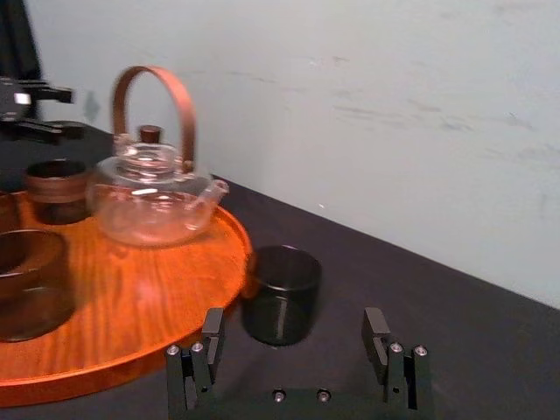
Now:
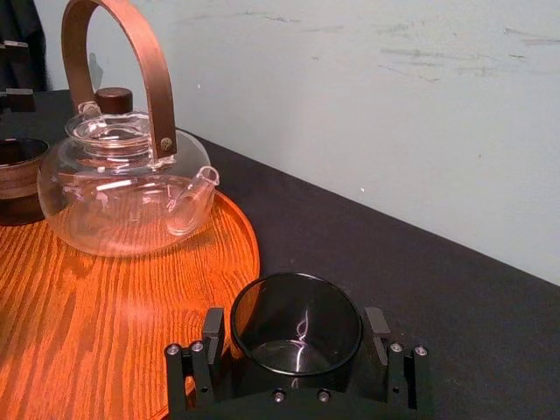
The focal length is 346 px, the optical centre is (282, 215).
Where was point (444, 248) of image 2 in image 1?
[380, 245]
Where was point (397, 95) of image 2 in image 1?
[345, 137]
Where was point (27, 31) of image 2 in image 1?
[27, 67]
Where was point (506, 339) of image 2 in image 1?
[414, 296]
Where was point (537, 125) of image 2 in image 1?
[433, 160]
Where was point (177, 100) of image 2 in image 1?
[170, 134]
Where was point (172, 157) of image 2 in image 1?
[189, 174]
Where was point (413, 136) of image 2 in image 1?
[357, 166]
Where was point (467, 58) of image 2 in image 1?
[389, 115]
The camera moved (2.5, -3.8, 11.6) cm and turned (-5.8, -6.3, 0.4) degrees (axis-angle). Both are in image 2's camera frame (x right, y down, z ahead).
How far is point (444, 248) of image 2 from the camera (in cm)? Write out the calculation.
Match in image 1: (380, 245)
Lens distortion: small
Without the rotation = (380, 245) rotated by (5.8, 6.3, -0.4) degrees = (422, 209)
Shift in y = 209 - 248 = -39 px
Pixels from centre = 209 - 215 = -6 px
Depth = (focal length · move down - pixels from centre · move ahead) / shift = (346 · (-3.8) - (-6) · 11.6) / (-39) = (-1314.8 - (-69.6)) / (-39) = -1245.2 / (-39) = 31.9 cm
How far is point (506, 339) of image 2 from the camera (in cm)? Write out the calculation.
Match in image 1: (414, 296)
Lens distortion: small
Without the rotation = (414, 296) rotated by (5.8, 6.3, -0.4) degrees = (457, 262)
Shift in y = 262 - 339 = -77 px
Pixels from centre = 262 - 215 = 47 px
Depth = (focal length · move down - pixels from centre · move ahead) / shift = (346 · (-3.8) - 47 · 11.6) / (-77) = (-1314.8 - 545.2) / (-77) = -1860 / (-77) = 24.2 cm
